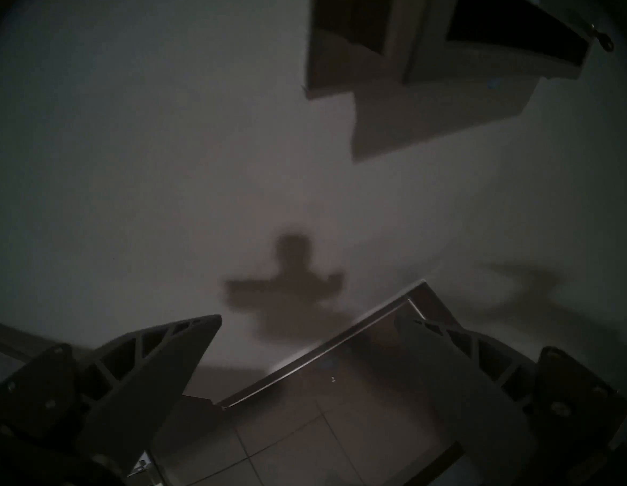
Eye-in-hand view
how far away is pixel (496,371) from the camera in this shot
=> Close to 67 mm.
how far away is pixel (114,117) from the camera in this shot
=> Close to 96 mm.
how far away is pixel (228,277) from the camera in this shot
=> Close to 243 mm.
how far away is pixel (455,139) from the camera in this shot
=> Close to 273 mm.
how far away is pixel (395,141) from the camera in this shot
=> Close to 219 mm.
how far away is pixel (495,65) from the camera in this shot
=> Close to 132 mm.
